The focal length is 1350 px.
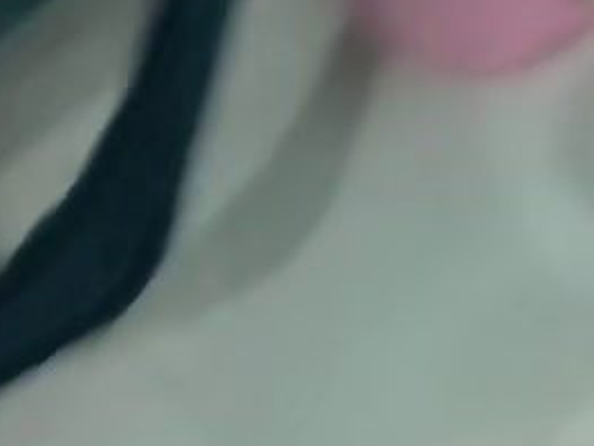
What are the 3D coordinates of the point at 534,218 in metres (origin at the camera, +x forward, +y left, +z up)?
(0.291, -0.051, 0.001)

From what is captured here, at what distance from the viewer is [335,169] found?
0.305m

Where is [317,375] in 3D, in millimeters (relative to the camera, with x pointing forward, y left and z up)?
(295, -4, -33)

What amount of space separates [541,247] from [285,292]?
5.7 centimetres

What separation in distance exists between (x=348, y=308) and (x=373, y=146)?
0.037 metres

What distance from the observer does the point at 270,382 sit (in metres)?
0.296

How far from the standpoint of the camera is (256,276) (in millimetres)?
302

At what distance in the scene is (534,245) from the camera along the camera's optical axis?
0.950 feet

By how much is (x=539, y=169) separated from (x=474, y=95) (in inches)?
0.92

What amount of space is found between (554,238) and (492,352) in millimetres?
28

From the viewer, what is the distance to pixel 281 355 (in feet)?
0.976

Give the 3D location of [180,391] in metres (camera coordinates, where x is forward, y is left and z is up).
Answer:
(0.298, 0.025, -0.037)

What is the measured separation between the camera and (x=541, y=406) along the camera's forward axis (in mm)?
281

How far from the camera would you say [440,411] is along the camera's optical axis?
28.9 cm

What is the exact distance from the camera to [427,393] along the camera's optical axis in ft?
0.952

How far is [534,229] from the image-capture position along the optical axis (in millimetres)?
290
